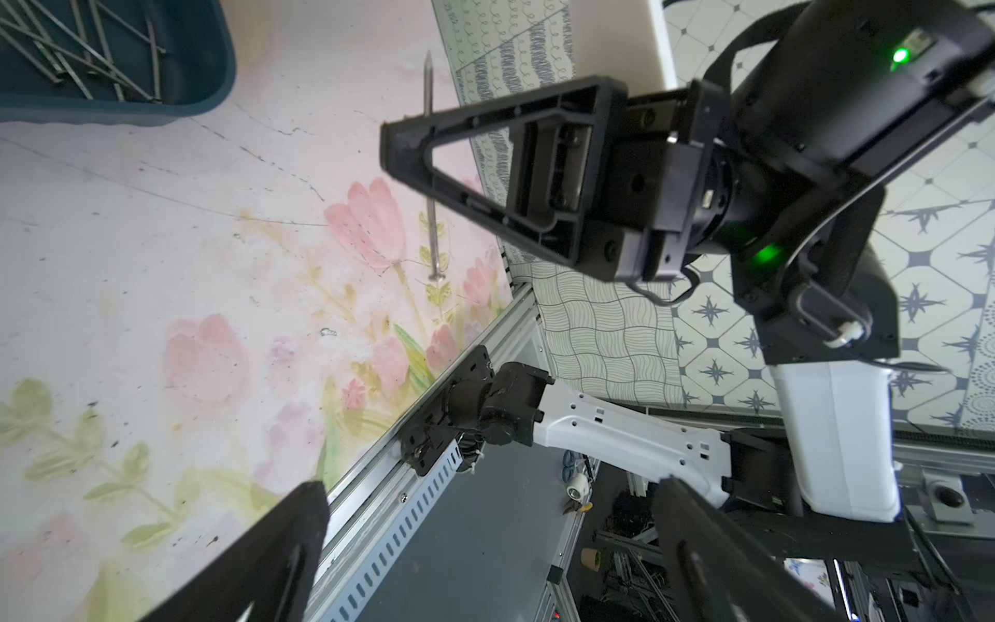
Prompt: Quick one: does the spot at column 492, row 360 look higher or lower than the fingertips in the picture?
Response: higher

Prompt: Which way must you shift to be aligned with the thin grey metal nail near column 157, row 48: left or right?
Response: left

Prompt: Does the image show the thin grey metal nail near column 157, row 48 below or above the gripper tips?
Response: above

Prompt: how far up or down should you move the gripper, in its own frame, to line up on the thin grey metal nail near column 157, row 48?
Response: up: 12.9 cm

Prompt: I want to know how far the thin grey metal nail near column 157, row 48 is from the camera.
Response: 25.6 cm

